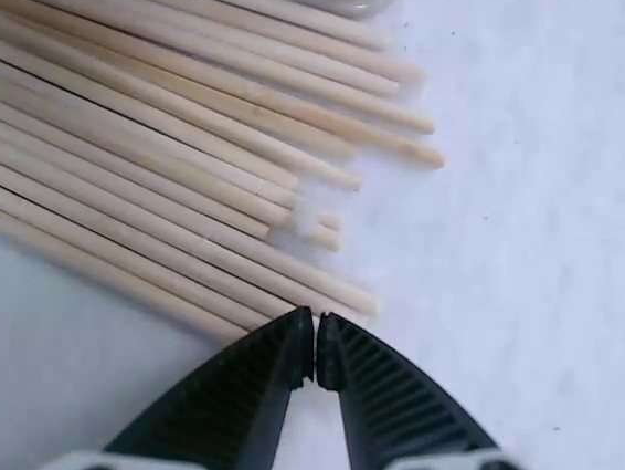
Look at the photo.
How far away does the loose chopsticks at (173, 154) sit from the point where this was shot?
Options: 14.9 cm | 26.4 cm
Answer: 14.9 cm
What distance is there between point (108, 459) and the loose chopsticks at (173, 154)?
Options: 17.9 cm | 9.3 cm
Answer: 9.3 cm
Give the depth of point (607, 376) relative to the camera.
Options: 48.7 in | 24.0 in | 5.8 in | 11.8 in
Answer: 5.8 in
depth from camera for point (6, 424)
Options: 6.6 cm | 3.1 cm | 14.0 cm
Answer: 14.0 cm
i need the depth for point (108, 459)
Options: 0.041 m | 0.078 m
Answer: 0.078 m
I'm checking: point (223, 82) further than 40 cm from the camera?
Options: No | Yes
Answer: No
